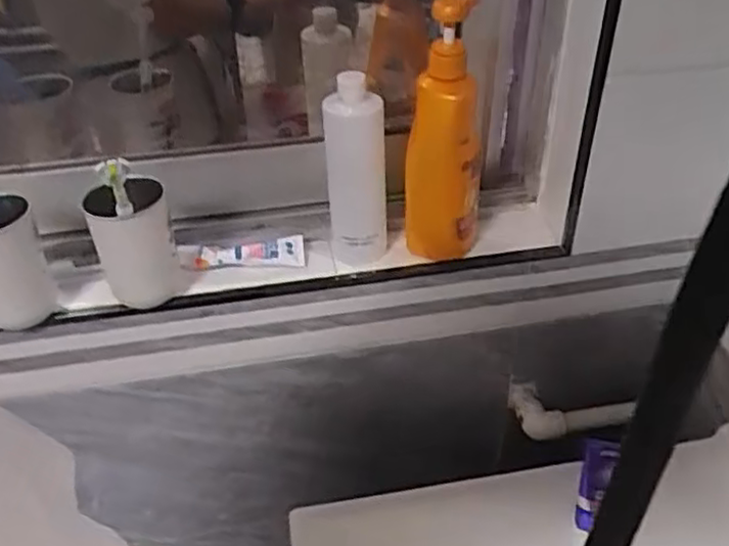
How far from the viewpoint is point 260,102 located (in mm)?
1869

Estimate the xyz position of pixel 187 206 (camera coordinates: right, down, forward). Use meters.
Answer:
(-0.212, -0.080, 0.871)

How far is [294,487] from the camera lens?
39.79 inches

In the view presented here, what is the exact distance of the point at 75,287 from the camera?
79.3cm

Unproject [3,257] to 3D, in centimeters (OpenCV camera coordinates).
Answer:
(-33.9, -1.5, 68.7)

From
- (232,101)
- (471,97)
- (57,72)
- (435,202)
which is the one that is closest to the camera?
(471,97)

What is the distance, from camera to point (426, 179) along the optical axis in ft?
2.598

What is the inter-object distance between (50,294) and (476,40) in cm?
57.7

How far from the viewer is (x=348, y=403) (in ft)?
3.020

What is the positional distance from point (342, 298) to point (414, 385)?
18.3cm

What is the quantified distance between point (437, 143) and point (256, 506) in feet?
1.893

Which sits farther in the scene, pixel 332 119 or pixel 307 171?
pixel 307 171

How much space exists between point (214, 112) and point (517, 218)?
2.816ft

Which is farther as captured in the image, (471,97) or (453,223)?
(453,223)

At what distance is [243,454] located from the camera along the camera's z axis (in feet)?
3.129

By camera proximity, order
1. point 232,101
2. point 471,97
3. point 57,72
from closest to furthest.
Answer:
1. point 471,97
2. point 57,72
3. point 232,101

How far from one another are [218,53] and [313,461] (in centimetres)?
92.3

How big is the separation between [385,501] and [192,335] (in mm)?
276

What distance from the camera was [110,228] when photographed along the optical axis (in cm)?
68.0

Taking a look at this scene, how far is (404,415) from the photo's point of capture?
3.132ft

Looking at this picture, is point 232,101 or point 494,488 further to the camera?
point 232,101

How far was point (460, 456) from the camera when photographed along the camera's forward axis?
100.5 cm

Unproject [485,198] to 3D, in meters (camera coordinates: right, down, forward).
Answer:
(0.161, -0.099, 0.957)
